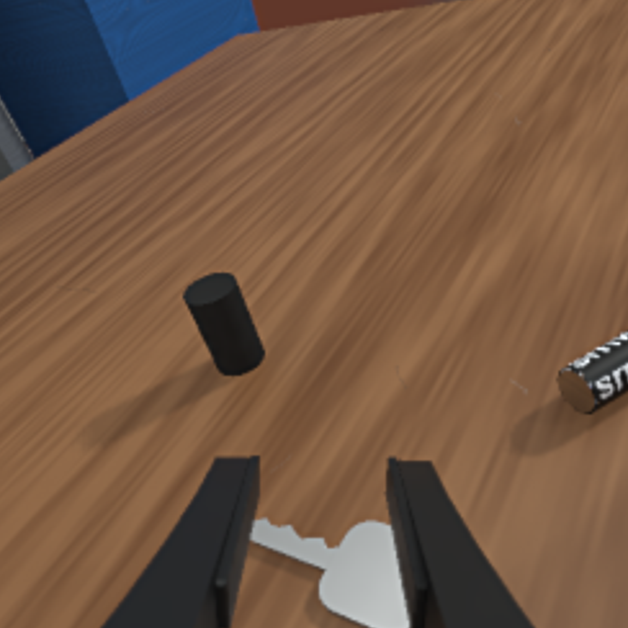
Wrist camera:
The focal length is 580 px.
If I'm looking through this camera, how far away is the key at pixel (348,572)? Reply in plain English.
From the lens, the key at pixel (348,572) is about 132 millimetres away.

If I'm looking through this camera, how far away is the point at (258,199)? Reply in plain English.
From the lens, the point at (258,199) is about 331 millimetres away.

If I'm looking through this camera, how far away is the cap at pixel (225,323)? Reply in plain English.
From the lens, the cap at pixel (225,323) is about 197 millimetres away.

